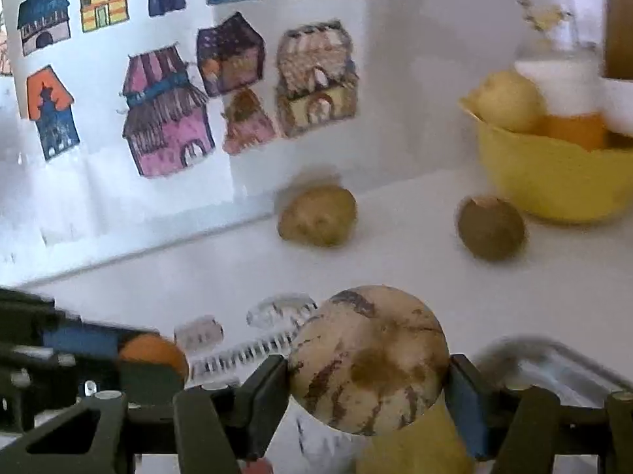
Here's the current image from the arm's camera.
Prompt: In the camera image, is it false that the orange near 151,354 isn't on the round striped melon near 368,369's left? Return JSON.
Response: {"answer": "yes"}

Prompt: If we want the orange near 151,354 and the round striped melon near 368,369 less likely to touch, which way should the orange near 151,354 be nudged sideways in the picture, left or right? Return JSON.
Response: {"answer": "left"}

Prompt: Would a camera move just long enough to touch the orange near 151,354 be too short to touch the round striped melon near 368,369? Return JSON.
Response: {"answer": "no"}

